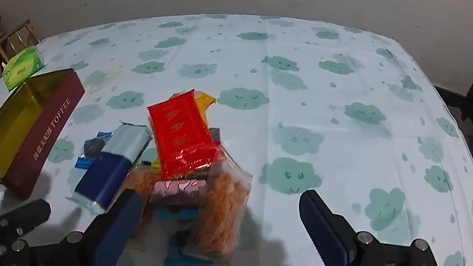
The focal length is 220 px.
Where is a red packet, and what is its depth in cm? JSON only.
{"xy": [185, 145], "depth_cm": 21.2}
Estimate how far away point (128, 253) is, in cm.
17.6
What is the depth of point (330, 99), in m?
0.301
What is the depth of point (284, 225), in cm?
19.0
